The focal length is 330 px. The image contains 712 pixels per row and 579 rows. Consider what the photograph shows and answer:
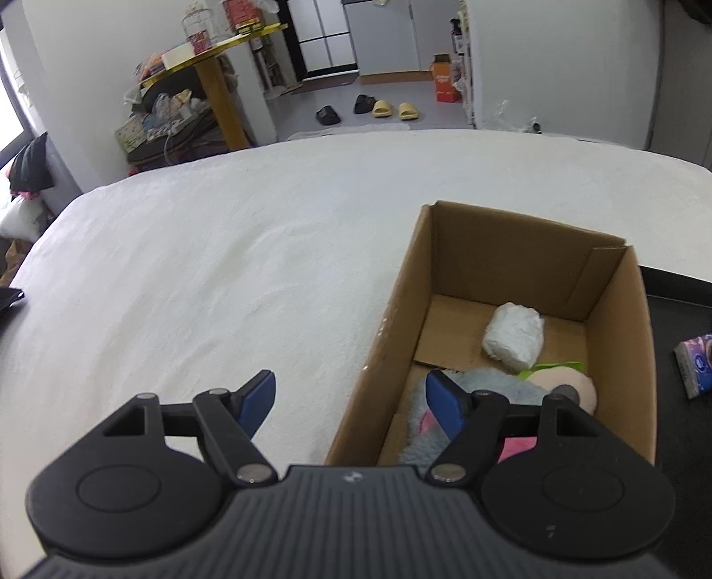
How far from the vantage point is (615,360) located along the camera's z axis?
16.7 cm

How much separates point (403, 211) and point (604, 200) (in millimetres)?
291

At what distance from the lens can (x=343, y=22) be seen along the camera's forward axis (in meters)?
2.150

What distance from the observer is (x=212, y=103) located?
0.909m

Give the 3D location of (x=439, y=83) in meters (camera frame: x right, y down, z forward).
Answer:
(0.541, -1.305, 1.669)

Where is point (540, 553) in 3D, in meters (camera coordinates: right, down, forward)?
(0.031, 0.042, 0.036)

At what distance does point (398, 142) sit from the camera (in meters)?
0.525

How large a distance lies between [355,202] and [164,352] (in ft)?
0.993

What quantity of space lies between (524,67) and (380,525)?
1.604 metres

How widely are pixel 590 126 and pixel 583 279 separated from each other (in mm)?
1522

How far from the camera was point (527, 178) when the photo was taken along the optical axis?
0.401 m

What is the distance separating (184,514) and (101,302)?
523 mm

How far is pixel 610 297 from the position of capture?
18.9cm

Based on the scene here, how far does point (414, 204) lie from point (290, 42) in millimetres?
3052

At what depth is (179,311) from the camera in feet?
1.202

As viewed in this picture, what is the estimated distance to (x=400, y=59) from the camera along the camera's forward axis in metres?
2.038

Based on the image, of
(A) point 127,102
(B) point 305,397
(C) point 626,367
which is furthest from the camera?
(A) point 127,102

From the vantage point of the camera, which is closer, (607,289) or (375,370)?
(375,370)

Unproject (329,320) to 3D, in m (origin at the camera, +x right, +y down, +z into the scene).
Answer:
(-0.020, 0.021, 0.314)

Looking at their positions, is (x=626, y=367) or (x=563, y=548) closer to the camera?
(x=563, y=548)

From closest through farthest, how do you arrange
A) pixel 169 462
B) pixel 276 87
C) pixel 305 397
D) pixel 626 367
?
1. pixel 169 462
2. pixel 626 367
3. pixel 305 397
4. pixel 276 87

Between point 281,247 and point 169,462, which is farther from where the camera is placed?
point 281,247

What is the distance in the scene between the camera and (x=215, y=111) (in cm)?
93.6
